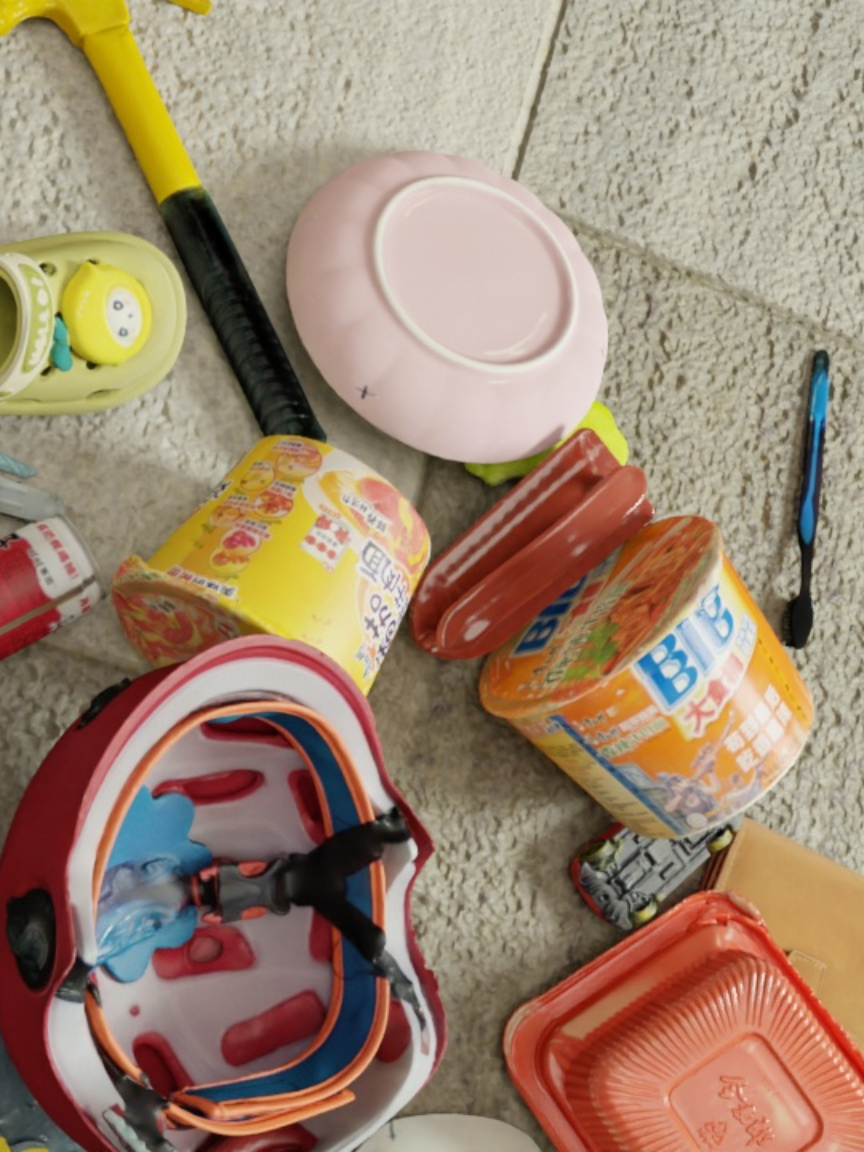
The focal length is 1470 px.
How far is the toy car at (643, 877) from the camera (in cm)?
81.5
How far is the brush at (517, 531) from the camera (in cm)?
78.0
